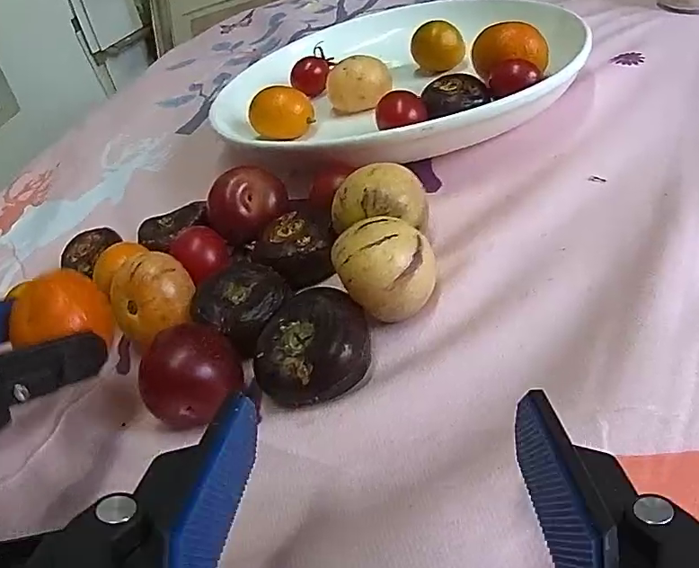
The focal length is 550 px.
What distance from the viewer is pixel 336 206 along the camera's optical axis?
236mm

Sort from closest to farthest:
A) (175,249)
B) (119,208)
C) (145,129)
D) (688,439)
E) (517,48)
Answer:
(688,439) → (175,249) → (517,48) → (119,208) → (145,129)

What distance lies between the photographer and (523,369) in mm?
174

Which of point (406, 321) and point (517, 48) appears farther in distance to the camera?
point (517, 48)

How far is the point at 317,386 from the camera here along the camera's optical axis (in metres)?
0.185

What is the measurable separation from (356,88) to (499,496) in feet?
0.875

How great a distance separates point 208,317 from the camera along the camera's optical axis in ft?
0.720

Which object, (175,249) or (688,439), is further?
(175,249)

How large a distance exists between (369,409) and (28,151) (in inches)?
56.60

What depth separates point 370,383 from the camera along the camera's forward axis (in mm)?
192

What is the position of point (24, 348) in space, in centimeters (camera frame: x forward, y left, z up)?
(16.1, 10.8, -2.2)

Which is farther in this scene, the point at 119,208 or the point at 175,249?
the point at 119,208

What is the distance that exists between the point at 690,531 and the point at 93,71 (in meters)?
1.688

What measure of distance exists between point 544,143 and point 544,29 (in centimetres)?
13.1

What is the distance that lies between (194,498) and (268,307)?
13.3 centimetres

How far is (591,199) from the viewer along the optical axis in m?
0.229

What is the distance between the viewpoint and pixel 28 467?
8.07 inches

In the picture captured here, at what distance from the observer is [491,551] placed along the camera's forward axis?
0.128 meters

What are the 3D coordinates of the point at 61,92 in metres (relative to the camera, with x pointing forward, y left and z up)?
(1.325, 0.810, 0.520)

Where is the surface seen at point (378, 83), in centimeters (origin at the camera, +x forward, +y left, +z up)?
(33.3, -1.7, 12.6)

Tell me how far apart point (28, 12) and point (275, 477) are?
5.038ft

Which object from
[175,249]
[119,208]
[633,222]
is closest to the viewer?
[633,222]

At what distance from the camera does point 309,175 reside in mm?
288
